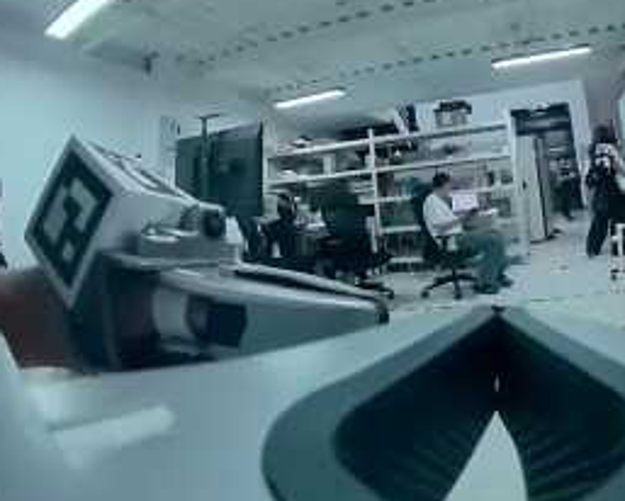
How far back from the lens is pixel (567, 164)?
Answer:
350 centimetres
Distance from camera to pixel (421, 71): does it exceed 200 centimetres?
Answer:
yes
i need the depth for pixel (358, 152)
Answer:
450 centimetres
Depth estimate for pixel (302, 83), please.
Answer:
486 centimetres
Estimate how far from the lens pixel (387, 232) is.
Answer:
433 centimetres
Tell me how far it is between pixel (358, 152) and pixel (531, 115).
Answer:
220 centimetres
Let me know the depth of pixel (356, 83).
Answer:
431 centimetres
